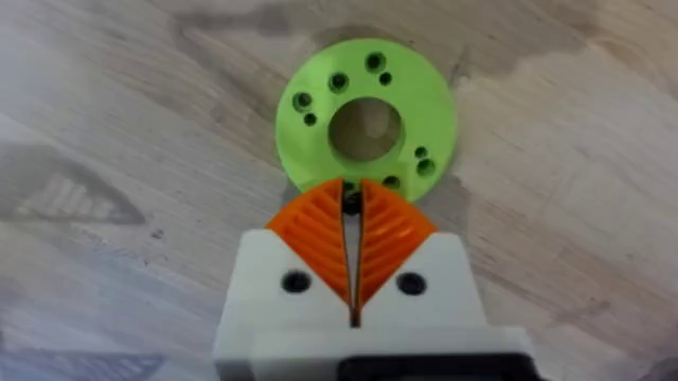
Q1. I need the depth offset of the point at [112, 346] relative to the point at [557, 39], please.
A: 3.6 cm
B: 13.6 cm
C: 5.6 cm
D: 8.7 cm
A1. C: 5.6 cm

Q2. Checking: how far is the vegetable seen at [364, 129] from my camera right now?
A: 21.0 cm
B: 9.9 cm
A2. A: 21.0 cm

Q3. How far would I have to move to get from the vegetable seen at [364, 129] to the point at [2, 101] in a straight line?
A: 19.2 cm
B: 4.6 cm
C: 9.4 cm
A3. A: 19.2 cm

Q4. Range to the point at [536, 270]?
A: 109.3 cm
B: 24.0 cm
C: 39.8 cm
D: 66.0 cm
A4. B: 24.0 cm

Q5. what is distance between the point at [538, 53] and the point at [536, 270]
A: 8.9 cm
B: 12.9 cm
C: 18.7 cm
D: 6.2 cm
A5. B: 12.9 cm

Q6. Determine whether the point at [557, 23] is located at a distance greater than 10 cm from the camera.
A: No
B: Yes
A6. B: Yes

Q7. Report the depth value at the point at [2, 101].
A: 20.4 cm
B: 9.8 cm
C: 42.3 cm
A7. A: 20.4 cm

